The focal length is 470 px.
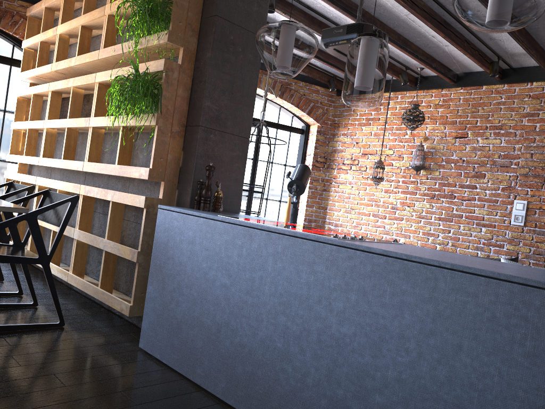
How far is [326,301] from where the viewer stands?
181 centimetres

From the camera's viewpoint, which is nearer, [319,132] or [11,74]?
[319,132]

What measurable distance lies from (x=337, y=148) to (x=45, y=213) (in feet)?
14.4

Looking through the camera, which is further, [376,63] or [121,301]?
[121,301]

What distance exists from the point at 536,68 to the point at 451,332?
4.44 meters

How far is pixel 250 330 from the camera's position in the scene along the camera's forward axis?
2084 millimetres

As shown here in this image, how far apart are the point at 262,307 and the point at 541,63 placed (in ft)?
13.0

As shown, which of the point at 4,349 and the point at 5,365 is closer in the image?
the point at 5,365

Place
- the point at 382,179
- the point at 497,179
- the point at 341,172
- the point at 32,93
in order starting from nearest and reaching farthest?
the point at 32,93, the point at 497,179, the point at 382,179, the point at 341,172

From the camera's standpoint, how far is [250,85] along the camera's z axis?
3.08 metres

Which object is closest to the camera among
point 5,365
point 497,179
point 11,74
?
point 5,365

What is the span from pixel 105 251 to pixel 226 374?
4.64 feet

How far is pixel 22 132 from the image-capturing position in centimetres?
486

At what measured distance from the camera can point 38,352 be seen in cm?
246

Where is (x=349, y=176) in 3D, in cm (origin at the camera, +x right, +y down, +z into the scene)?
(105, -43, 647)

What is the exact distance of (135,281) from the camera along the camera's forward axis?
2.83m

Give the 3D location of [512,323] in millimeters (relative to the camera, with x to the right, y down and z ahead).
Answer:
(681, 329, 1340)

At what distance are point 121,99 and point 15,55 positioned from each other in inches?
1626

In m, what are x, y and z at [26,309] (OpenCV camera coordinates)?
(-1.66, 0.68, 3.18)

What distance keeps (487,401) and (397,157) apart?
4845 mm

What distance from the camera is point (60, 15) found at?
413cm

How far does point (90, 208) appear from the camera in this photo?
352 centimetres

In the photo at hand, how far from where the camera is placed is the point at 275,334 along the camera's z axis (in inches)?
77.8
